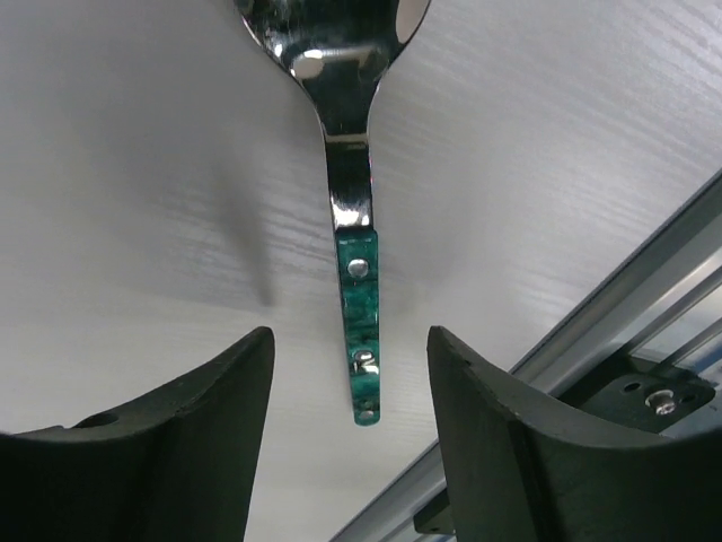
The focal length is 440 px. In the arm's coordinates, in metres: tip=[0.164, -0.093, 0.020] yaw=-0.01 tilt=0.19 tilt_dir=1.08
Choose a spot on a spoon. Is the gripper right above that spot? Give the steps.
Spoon: pixel (361, 328)
Spot straight below the gripper: (349, 332)
Offset right in the image ≈ 0.004 m
Offset up in the image ≈ 0.002 m
Image right, in the arm's axes = (cos(yaw), sin(yaw)) = (cos(-0.01), sin(-0.01)) = (1.000, -0.010)
Image up, in the arm's axes = (-sin(yaw), cos(yaw)) = (0.010, 1.000)
Move = offset right × image right + offset up × image up = 0.004 × (1.000, -0.010) + 0.002 × (0.010, 1.000) = (0.004, 0.002) m
Target = tip + move = (0.164, -0.093) + (0.004, 0.002) = (0.168, -0.091) m
Distance to move = √(0.004² + 0.002²) = 0.004 m
Lined up (within 0.02 m)? 0.004 < 0.02, so yes
